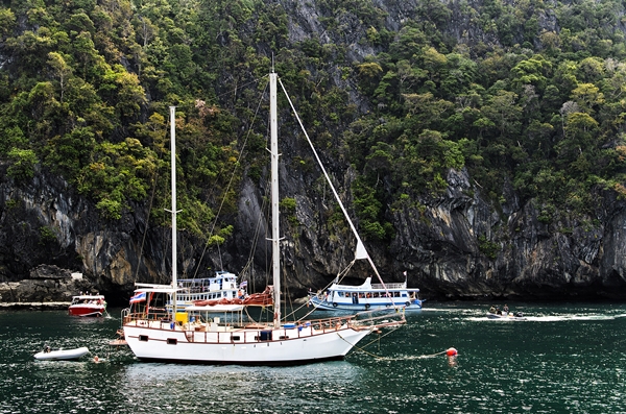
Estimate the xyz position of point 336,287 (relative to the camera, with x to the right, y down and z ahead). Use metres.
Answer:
(2.39, 8.17, 71.00)

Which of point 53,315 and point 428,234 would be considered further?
point 428,234

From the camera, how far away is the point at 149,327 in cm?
3888

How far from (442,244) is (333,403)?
168ft

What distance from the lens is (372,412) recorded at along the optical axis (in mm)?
27859

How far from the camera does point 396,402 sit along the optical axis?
29625 mm

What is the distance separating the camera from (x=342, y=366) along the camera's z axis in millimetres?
37500

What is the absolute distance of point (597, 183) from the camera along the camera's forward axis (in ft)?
258

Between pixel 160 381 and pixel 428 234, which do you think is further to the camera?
pixel 428 234

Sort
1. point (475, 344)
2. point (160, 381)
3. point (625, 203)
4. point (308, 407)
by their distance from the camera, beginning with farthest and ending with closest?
point (625, 203)
point (475, 344)
point (160, 381)
point (308, 407)

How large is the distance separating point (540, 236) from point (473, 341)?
37578mm

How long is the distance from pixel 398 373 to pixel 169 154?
50.0 meters

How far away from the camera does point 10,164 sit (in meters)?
72.3

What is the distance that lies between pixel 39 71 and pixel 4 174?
1368 centimetres

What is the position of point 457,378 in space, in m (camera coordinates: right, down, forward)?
(7.17, 8.49, 34.66)

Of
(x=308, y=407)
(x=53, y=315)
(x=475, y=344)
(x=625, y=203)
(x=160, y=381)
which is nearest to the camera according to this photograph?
(x=308, y=407)

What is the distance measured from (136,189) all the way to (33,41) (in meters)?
21.3

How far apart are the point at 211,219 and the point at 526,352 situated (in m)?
44.8

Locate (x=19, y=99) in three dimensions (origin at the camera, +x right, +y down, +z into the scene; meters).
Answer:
(-31.79, -11.63, 75.56)

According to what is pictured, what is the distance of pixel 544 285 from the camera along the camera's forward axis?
7956cm

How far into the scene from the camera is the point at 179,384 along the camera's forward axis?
109 feet

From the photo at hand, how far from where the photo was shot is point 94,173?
7325 cm

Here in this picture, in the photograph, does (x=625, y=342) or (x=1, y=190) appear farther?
(x=1, y=190)
